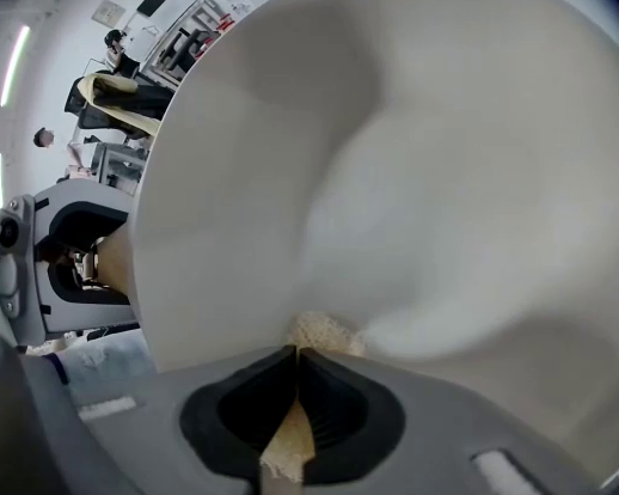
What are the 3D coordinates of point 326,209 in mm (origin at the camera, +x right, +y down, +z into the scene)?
(14, -30, 142)

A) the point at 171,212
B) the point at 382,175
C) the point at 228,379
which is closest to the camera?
the point at 228,379

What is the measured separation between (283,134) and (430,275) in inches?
5.88

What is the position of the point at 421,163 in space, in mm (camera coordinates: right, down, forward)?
(78, -59, 112)

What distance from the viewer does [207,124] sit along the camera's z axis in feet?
0.306

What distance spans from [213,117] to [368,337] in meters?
0.188

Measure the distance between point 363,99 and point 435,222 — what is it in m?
0.104

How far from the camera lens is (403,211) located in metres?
0.125

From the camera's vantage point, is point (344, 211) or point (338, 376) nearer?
point (338, 376)

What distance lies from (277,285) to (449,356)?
0.146 metres

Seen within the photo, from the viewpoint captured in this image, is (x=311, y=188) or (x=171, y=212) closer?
(x=171, y=212)

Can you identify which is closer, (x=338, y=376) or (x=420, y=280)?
(x=338, y=376)

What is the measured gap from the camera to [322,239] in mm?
141

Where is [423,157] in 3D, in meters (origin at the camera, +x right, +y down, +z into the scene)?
(0.080, -0.063, 0.111)

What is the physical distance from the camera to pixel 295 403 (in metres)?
0.094

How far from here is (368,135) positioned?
0.402ft

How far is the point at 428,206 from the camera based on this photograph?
0.361ft

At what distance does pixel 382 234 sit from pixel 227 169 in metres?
0.121

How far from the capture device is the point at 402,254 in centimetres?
12.9

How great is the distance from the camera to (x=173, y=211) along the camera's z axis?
9.5cm

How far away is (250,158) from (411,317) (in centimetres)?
16.5

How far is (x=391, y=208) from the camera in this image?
12.5cm

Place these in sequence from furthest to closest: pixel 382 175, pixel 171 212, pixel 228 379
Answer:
pixel 382 175 > pixel 171 212 > pixel 228 379
